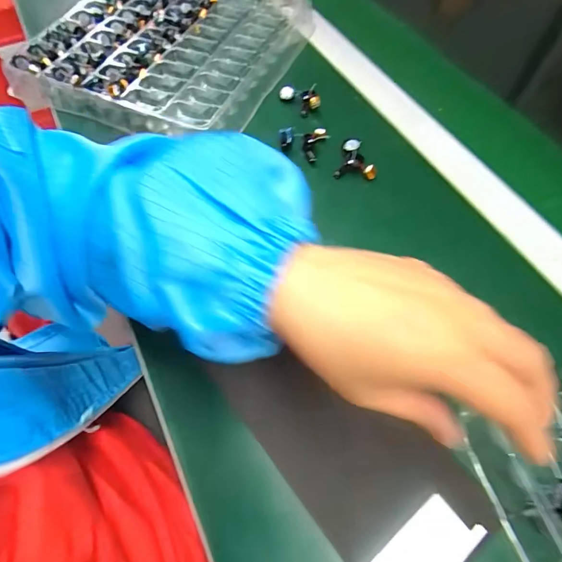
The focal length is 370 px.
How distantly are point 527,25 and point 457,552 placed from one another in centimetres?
144.9

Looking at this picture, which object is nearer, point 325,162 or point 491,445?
point 491,445

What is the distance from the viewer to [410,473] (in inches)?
8.80

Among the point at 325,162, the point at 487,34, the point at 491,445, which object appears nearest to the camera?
the point at 491,445

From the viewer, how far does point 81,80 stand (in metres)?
0.361

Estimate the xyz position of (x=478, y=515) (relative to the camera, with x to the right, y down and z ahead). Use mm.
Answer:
(113, 134, 214)

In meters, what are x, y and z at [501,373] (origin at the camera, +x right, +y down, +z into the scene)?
(0.079, 0.033, 0.134)

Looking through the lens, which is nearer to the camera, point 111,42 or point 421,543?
point 421,543

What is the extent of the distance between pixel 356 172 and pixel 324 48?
226 mm

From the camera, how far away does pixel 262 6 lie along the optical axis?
0.442 m

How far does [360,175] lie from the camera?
339 mm

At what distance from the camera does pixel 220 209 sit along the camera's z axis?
0.491ft

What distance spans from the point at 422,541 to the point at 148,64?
45.8cm

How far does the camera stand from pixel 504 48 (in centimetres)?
120.8

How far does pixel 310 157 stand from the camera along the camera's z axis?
346mm

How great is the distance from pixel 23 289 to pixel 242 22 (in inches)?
15.58

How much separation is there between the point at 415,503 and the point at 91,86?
438 millimetres

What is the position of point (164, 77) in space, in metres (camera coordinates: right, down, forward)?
(-0.118, -0.206, 0.378)

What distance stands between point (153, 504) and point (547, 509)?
25.1cm

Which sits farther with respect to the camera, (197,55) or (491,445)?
(197,55)

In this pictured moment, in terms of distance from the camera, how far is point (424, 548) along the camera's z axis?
206mm

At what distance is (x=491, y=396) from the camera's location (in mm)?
133

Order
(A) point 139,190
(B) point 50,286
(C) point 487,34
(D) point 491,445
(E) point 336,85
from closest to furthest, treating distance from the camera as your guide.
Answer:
(A) point 139,190 → (B) point 50,286 → (D) point 491,445 → (E) point 336,85 → (C) point 487,34
